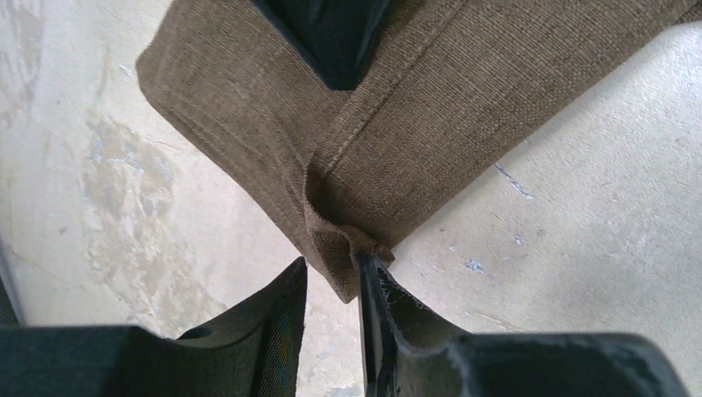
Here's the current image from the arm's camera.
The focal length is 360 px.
How far forward along the tool axis does the brown woven cloth napkin located at (349, 161) sit relative to the gripper's fingertips? Use inches.
For the fingertips to be even with the brown woven cloth napkin located at (349, 161), the arm must advance 1.2 inches.
How far left/right must the TCP travel to sit in line with the brown woven cloth napkin located at (349, 161)? Use inches.
The horizontal offset in the image from the tool tip to the brown woven cloth napkin located at (349, 161) is 0.2 inches right.
